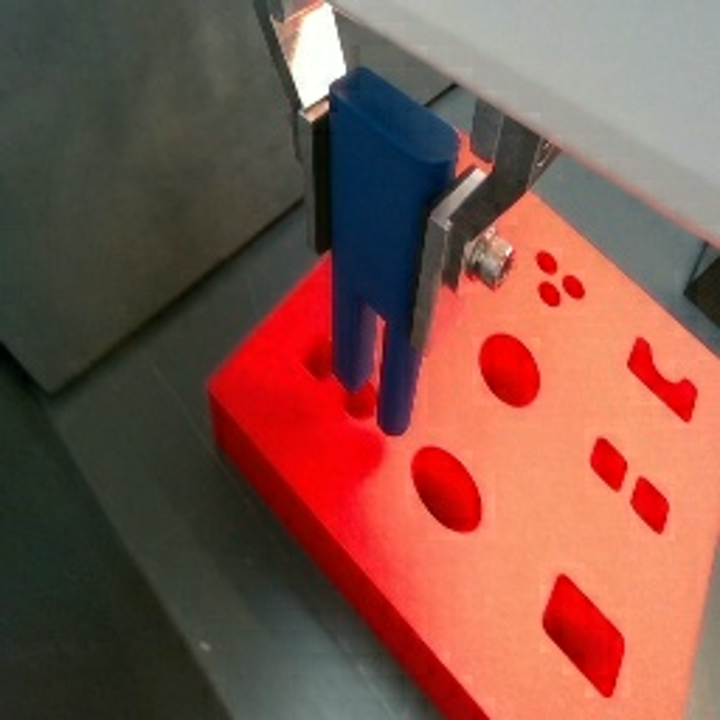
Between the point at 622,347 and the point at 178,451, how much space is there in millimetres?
264

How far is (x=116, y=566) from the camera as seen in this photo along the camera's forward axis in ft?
0.65

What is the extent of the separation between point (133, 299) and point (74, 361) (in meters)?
0.04

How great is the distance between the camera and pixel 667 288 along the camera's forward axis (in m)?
0.37

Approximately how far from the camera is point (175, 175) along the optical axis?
0.857 feet

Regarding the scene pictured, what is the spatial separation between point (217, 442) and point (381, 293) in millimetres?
138

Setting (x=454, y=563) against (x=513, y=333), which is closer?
(x=454, y=563)

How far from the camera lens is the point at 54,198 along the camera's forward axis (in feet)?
0.73

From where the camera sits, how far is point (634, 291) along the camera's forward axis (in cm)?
28.7

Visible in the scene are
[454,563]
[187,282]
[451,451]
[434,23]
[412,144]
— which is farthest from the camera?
[187,282]

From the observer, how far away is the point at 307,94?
0.410 feet

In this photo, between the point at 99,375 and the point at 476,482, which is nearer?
the point at 476,482

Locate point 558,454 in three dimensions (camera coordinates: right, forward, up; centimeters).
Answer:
(10.7, 22.7, -3.5)

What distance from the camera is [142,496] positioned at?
228 mm

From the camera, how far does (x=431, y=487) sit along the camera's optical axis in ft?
0.76

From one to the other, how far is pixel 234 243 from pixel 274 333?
9.2 cm

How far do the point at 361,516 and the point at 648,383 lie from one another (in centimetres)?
19.8

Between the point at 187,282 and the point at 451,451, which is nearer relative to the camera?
the point at 451,451

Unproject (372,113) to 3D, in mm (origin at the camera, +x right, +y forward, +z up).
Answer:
(5, 114, 49)

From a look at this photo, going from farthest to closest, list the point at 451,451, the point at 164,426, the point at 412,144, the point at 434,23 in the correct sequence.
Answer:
the point at 164,426 → the point at 451,451 → the point at 412,144 → the point at 434,23

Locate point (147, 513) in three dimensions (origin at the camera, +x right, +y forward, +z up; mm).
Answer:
(-105, 225, -58)

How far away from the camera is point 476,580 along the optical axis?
0.635 feet

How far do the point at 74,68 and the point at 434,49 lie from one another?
0.719ft
